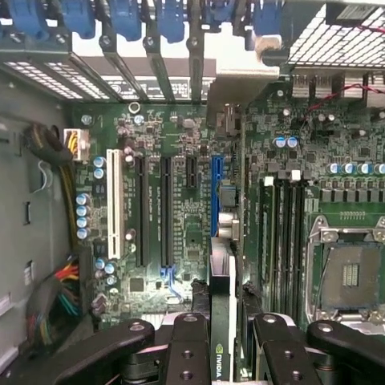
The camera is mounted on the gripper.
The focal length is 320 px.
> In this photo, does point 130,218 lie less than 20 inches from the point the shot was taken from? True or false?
true
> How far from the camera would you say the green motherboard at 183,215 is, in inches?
~10.3 inches
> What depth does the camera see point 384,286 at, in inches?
~10.3 inches
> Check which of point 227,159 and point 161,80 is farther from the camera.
point 227,159
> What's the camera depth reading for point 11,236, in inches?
~7.4 inches
